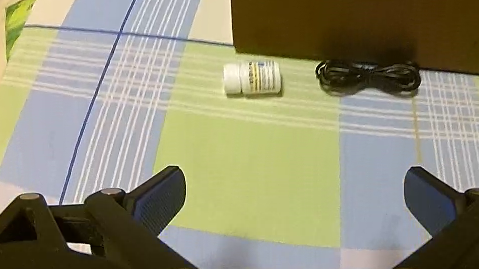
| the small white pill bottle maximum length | 47 millimeters |
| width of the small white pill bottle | 28 millimeters |
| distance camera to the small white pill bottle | 304 millimeters |
